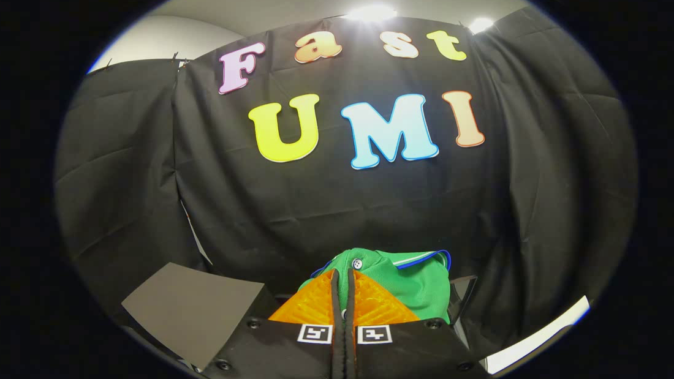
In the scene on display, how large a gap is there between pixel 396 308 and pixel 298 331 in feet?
0.174

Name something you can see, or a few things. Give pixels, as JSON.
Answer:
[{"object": "green garment", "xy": [408, 285]}]

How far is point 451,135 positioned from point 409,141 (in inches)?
7.95

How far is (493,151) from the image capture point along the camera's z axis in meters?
0.709

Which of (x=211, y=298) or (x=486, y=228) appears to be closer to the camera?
(x=211, y=298)

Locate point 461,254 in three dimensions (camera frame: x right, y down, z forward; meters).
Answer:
(0.640, 0.389, 0.849)

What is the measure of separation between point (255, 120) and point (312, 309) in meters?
0.913

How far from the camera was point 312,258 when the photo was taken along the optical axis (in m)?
0.899

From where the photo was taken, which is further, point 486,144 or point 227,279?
point 486,144

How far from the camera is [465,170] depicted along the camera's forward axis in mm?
752

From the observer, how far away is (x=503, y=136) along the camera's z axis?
638mm

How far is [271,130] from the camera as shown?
0.818 m

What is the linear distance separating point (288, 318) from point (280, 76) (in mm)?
1003

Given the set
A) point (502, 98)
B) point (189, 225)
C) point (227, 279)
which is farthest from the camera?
point (189, 225)

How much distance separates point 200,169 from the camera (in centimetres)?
80.4

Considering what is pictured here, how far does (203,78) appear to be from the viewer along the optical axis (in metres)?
0.729

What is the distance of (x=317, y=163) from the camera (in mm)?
833

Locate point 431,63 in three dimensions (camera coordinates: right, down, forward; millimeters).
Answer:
(423, -670, 671)
